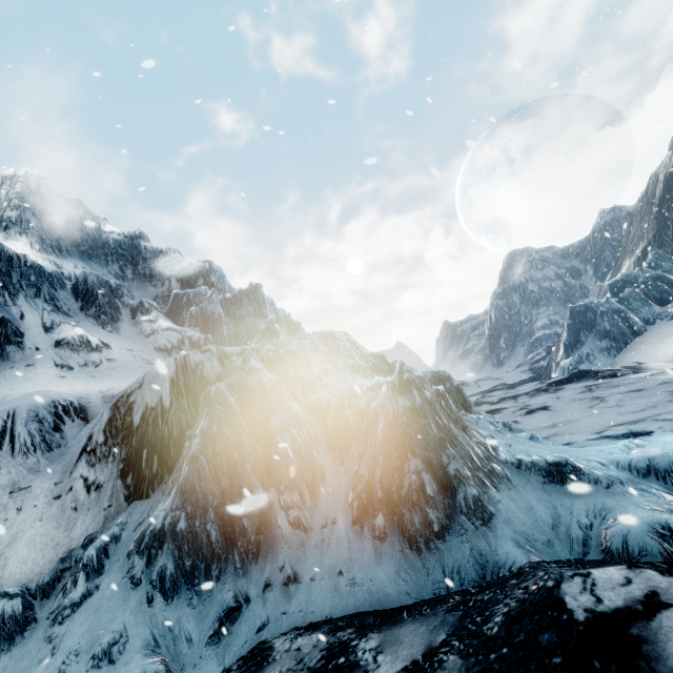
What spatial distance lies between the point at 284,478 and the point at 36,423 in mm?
6290

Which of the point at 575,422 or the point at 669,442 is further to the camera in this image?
the point at 575,422

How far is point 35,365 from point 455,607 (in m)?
16.9

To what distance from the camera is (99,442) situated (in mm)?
6965

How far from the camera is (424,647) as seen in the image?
114 inches

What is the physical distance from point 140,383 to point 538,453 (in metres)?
8.67

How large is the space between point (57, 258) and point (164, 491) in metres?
27.5

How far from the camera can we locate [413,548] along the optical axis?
490 cm

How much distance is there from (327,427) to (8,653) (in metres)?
5.48

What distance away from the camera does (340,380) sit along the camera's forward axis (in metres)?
8.77

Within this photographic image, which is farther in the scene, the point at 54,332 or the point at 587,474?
the point at 54,332

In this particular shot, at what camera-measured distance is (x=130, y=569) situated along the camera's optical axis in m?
5.14

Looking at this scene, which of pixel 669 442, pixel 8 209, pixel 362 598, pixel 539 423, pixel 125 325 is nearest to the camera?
pixel 362 598

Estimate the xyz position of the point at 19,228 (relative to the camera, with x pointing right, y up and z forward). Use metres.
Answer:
(-23.27, 7.91, 24.70)

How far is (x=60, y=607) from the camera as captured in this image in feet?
15.9

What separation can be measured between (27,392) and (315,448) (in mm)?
9440

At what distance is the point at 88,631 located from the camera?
4.43 metres

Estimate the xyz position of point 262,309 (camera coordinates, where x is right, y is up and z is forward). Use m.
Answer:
(-6.01, 2.18, 27.30)

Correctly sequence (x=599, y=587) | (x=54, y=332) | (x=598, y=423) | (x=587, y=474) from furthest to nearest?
(x=54, y=332) → (x=598, y=423) → (x=587, y=474) → (x=599, y=587)

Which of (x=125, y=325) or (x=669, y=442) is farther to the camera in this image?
(x=125, y=325)

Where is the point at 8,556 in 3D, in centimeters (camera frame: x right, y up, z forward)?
(-529, -356, 544)

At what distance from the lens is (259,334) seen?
24.7 metres

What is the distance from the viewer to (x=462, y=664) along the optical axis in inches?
98.8
